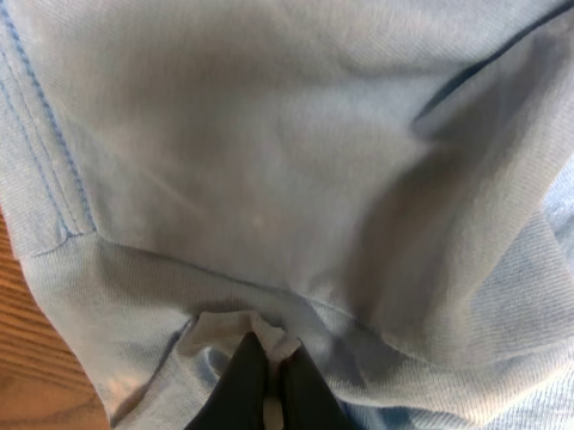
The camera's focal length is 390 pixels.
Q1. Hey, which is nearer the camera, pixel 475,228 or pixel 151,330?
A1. pixel 475,228

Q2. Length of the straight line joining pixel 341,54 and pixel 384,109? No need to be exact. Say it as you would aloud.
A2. two centimetres

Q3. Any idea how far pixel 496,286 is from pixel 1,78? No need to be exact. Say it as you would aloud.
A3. fourteen centimetres

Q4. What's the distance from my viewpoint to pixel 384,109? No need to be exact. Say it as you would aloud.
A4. ten centimetres

